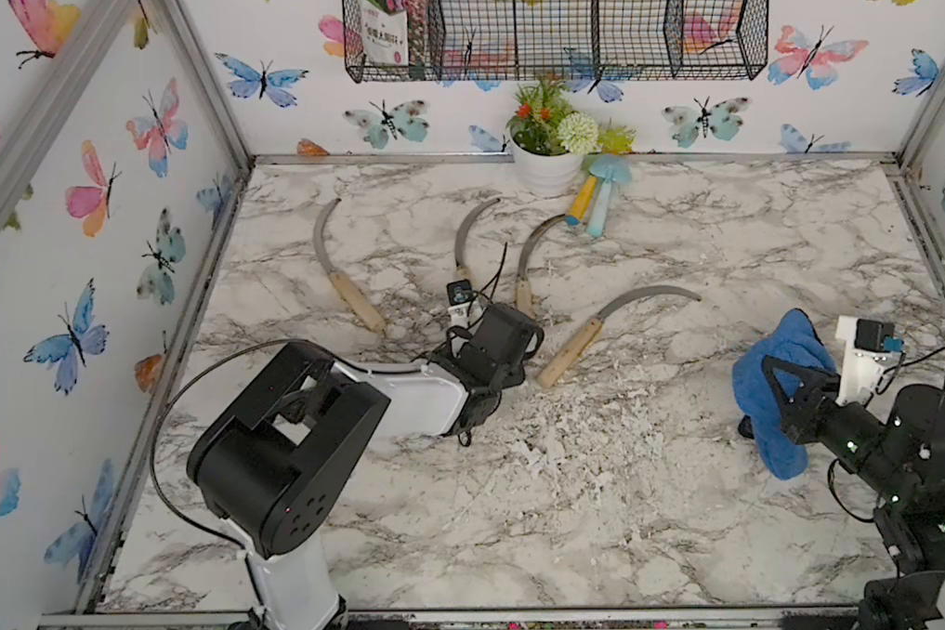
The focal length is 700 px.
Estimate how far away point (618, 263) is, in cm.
109.0
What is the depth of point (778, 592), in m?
0.801
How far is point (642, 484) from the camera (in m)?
0.877
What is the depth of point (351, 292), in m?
1.042
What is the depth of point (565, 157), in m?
1.082
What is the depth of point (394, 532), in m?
0.841
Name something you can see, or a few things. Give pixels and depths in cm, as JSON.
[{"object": "yellow handled garden tool", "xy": [583, 198], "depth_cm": 115.2}, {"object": "teal garden trowel", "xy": [610, 167], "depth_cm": 119.1}, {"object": "white pot with plant", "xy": [552, 141], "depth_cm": 107.1}]
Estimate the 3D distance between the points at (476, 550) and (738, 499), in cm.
32.6
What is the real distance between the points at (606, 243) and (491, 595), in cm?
53.0
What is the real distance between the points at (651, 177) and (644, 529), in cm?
58.4
